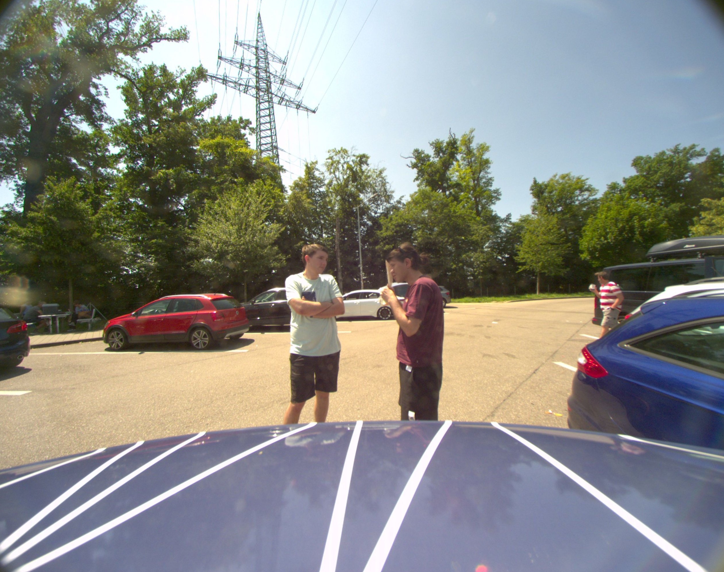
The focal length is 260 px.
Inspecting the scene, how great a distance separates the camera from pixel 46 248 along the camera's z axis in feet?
36.3

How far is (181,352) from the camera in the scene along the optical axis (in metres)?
7.34

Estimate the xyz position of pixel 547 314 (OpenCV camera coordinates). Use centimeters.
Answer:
(921, 144, 1303)

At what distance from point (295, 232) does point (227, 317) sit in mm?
18834

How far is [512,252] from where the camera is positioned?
110ft

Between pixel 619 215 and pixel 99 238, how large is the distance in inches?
1504

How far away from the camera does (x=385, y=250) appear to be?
25.6 meters

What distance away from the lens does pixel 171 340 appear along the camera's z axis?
683 centimetres

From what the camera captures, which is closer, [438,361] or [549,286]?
[438,361]

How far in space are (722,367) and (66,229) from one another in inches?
746

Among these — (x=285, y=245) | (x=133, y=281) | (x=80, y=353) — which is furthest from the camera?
(x=285, y=245)

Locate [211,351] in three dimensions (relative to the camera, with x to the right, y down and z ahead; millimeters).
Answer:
(-4252, 1848, 7371)

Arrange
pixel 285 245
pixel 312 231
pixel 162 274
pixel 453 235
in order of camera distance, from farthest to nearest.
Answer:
pixel 453 235, pixel 312 231, pixel 285 245, pixel 162 274

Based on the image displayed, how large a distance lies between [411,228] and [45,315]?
2794cm

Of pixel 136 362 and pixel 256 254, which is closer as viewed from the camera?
pixel 136 362

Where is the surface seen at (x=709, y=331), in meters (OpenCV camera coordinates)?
(1.88, 0.25, 1.43)

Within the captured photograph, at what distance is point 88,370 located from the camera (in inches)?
227

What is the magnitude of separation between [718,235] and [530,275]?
24.2m

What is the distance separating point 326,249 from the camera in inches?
1127

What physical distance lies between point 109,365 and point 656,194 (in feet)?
236

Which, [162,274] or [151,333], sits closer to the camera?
[151,333]

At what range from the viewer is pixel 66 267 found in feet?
38.0

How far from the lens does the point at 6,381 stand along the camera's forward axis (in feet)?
17.1
